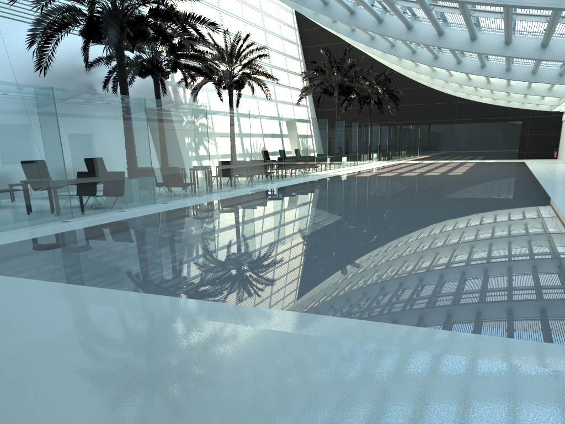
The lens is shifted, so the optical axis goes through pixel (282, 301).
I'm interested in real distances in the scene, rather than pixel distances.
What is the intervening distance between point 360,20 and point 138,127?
8.13 metres

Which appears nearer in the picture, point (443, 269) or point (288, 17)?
point (443, 269)

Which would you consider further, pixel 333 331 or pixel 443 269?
pixel 443 269

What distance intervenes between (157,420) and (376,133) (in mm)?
34258

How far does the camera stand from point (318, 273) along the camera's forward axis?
18.7 feet

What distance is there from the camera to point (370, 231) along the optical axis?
8.41m

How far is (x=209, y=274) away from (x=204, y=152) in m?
10.1

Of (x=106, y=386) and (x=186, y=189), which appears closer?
(x=106, y=386)

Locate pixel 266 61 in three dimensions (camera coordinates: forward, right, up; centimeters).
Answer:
(3358, -114, 1679)

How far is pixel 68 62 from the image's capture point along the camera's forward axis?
18146 millimetres

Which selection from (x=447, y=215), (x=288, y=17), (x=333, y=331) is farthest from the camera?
(x=288, y=17)

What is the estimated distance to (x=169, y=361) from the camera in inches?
132

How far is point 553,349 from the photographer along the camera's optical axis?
137 inches

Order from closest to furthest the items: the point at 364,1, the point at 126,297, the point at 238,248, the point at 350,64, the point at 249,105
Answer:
the point at 126,297
the point at 238,248
the point at 364,1
the point at 350,64
the point at 249,105

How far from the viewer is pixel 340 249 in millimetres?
7006

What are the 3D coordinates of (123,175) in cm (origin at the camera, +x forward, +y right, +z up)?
(1176, -389, 307)

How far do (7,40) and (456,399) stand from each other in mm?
19076

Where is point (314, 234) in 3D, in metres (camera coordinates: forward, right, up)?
(8.22, 0.54, 1.15)

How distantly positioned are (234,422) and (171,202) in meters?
11.4

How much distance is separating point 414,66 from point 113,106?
1992 cm

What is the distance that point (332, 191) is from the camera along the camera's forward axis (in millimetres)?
15519

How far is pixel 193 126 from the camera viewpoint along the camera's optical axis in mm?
14169

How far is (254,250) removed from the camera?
7.08 meters
